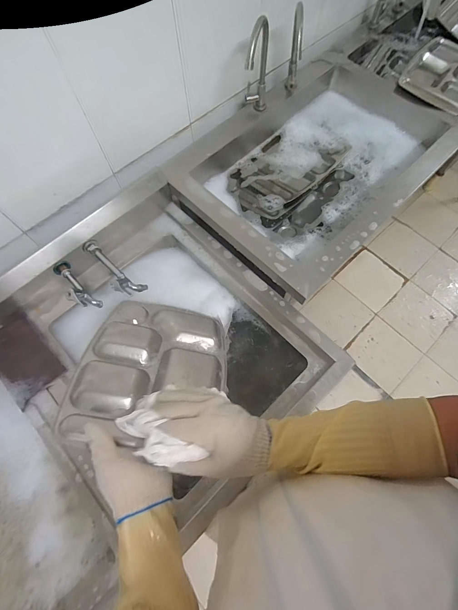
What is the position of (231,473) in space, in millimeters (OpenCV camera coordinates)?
(4, 227, 406)

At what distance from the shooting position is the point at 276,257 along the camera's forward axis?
0.792 m

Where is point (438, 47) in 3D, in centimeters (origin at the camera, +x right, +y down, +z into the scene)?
(76.6, -94.3, 110.5)

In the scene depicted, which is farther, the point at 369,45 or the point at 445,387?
the point at 445,387

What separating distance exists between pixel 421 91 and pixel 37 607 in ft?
5.805

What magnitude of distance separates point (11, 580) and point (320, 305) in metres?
1.540

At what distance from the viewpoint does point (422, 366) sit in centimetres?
161.4

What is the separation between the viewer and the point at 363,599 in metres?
0.212

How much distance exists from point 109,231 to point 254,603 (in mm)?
875

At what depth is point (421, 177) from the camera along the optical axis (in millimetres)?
933

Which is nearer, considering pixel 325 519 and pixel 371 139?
pixel 325 519

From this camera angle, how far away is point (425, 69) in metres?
1.089

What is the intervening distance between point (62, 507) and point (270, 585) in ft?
2.078

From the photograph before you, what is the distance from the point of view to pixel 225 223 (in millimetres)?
827

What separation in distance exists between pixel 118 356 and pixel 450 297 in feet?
6.394

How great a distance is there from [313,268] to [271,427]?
46.6 centimetres

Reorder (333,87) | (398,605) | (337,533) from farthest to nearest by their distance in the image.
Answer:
(333,87) > (337,533) > (398,605)

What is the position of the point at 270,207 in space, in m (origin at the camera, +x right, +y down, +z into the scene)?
(0.139, -0.328, 1.011)

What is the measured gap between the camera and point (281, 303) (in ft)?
2.718

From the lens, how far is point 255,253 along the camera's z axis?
0.801m

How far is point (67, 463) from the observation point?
27.64 inches

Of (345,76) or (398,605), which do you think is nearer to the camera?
(398,605)

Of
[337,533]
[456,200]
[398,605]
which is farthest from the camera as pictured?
[456,200]
